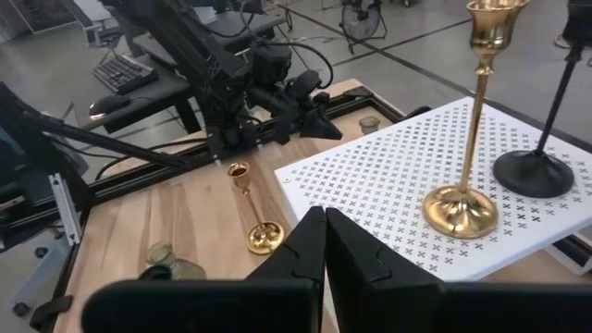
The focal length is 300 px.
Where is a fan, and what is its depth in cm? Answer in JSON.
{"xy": [363, 18], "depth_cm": 343.7}
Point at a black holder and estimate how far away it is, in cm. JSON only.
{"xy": [531, 172], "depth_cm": 29.6}
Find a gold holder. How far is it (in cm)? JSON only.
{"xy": [459, 211], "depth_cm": 28.5}
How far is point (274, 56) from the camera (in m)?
0.542
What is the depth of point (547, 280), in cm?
37.8
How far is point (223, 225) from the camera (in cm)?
56.6
